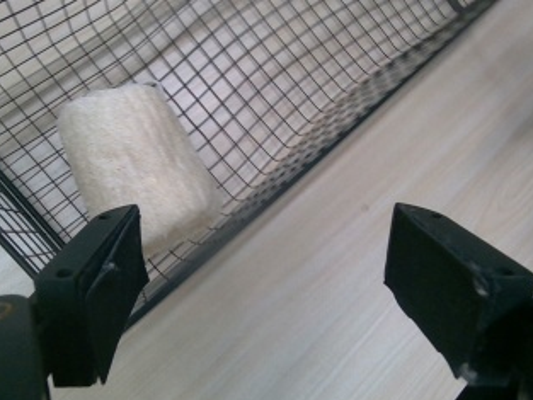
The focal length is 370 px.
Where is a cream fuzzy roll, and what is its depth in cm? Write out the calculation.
Location: (135, 165)
Opposite edges: (90, 92), (178, 242)
Apparent size = √((178 - 90)² + (242 - 92)²) = 174 px
Physical size ≈ 8.1 cm
Depth = focal length · physical size / apparent size = 370 · 8.1 / 174 = 17.2 cm
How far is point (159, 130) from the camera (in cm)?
17.6
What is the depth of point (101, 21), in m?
0.231
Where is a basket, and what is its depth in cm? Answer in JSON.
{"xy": [276, 70], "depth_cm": 26.1}
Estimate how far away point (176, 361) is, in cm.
22.0
